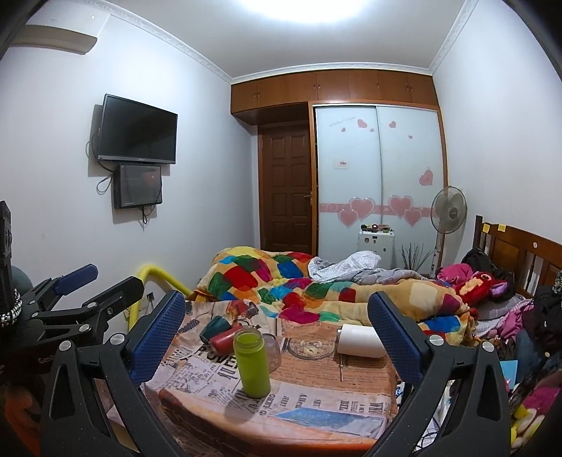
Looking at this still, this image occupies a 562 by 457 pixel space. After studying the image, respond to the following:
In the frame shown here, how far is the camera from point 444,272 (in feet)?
3.849

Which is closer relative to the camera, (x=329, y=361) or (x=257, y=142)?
(x=329, y=361)

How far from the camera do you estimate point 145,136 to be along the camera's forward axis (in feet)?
4.048

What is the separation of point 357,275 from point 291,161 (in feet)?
7.569

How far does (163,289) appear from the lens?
1.586 meters

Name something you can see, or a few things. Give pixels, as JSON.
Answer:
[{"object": "clear glass dish", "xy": [272, 353]}]

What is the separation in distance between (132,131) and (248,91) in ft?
5.744

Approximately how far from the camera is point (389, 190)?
2063mm

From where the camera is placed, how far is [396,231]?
6.876 feet

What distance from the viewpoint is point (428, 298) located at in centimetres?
68.5

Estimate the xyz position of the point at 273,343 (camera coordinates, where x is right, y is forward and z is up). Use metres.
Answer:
(-0.003, 0.483, -0.271)

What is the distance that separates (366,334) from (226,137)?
2.542 m

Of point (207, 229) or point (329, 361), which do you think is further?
point (207, 229)

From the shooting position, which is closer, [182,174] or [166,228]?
[166,228]

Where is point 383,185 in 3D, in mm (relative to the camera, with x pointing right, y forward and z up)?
(1162, 2079, 506)

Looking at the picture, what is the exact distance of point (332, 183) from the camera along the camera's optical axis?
89.73 inches

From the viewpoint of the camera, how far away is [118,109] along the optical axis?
0.952 meters

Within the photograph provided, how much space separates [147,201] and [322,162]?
1791 mm
